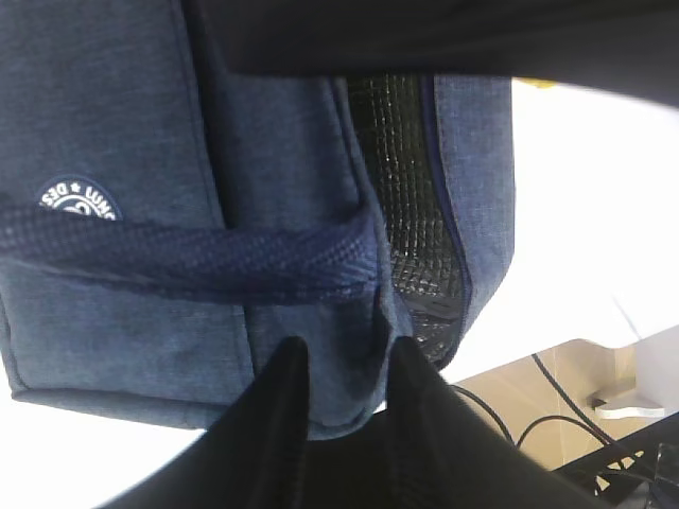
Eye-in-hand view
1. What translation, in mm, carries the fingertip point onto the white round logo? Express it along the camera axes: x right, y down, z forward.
(-88, -45, 53)
